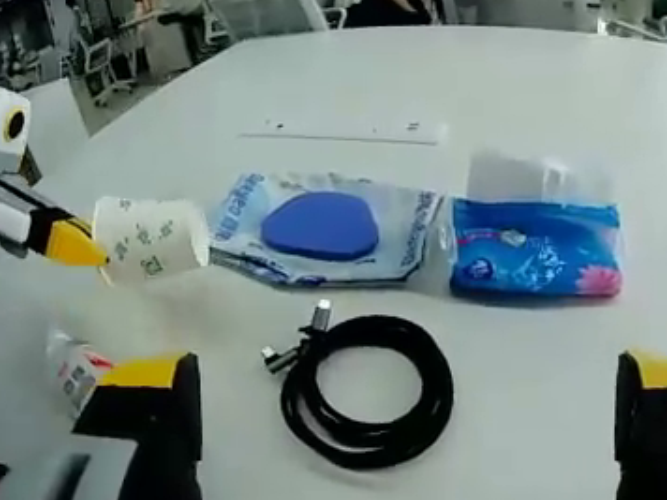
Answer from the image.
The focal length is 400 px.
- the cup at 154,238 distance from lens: 26.9 centimetres
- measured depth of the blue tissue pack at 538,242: 27.8 centimetres
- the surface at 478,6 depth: 94.1 centimetres
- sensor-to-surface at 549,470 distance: 18.7 centimetres
